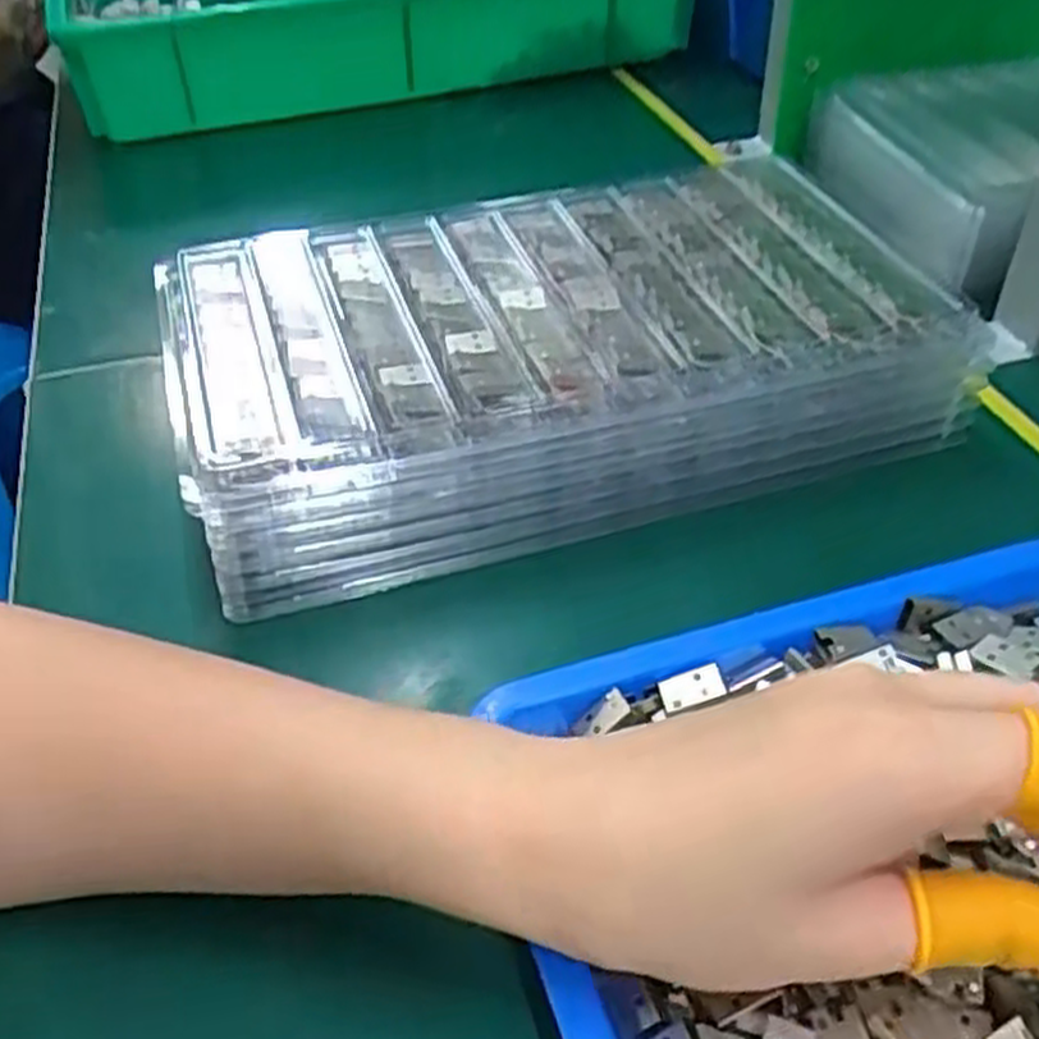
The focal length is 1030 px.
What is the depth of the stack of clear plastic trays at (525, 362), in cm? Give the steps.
Edges: (178, 494), (976, 315)
Actual span: about 32.7 cm
Apparent span = sqrt((976 - 178)^2 + (494 - 315)^2) = 818 px
Depth = focal length * actual span / apparent span = 1030 * 32.7 / 818 = 41.2 cm
